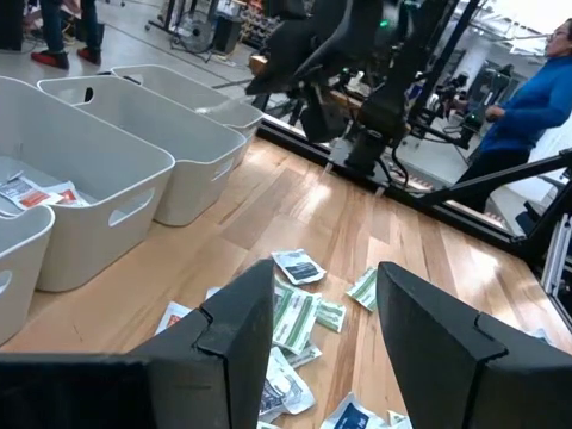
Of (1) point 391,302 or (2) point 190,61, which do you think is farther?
(2) point 190,61

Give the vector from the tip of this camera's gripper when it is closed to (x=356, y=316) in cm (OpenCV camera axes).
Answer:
(5.9, 8.2, 27.6)

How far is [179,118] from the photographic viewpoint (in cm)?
48.6

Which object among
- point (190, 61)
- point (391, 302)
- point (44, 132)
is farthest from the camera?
point (190, 61)

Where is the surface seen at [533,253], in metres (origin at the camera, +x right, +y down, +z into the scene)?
(0.475, 0.075, 0.725)

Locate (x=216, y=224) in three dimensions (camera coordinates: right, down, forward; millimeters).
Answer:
(-78, 12, 435)

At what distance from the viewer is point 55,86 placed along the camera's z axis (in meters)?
0.424

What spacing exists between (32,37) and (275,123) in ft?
11.062

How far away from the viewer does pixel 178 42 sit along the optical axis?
3.974 m

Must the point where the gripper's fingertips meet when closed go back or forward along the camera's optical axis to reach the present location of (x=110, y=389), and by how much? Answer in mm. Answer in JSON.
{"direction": "back", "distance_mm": 74}

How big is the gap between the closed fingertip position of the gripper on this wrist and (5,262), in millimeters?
175

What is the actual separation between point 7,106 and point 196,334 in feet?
1.334

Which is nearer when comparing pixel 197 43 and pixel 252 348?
pixel 252 348

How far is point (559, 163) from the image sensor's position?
0.669 meters

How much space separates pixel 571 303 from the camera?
701mm

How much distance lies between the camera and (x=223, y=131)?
0.473 metres

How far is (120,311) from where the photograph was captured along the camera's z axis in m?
0.283

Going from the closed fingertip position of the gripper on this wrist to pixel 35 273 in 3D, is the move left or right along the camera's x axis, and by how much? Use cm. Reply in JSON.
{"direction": "left", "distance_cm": 15.7}

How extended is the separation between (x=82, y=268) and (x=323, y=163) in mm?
544

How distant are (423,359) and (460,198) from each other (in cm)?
72.6

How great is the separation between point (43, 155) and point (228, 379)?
0.406m

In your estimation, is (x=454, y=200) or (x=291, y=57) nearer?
(x=291, y=57)

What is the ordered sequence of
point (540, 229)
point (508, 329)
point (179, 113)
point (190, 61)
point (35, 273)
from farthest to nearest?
1. point (190, 61)
2. point (540, 229)
3. point (179, 113)
4. point (35, 273)
5. point (508, 329)

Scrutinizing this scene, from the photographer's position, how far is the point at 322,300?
1.263 feet

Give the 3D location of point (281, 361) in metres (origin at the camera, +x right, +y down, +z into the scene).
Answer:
(-0.003, 0.112, 0.292)

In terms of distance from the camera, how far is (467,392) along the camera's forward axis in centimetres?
6.0

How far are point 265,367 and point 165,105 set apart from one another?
454 millimetres
